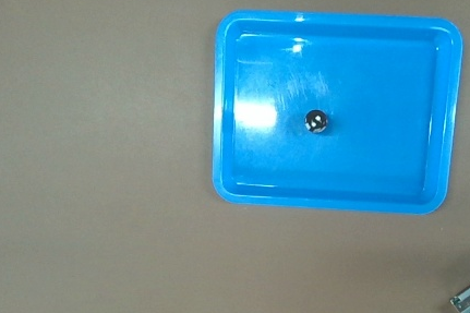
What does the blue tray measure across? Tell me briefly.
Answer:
The real-world width of the blue tray is close to 334 mm.
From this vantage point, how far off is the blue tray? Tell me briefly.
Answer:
The blue tray sits 600 mm from the camera.
